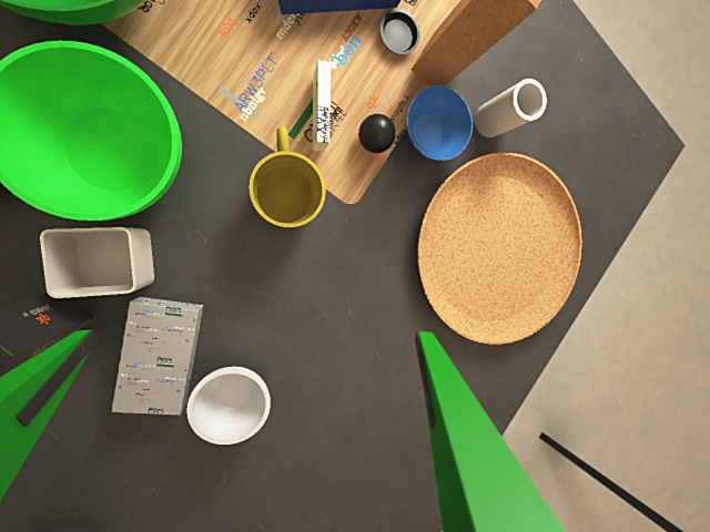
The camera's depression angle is 74 deg.
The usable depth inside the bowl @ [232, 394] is 4 cm.
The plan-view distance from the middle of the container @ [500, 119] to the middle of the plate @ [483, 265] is 17 cm.
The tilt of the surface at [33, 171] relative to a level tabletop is 62 deg.
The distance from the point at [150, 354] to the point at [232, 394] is 10 cm.
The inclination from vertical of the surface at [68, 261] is 0 deg.
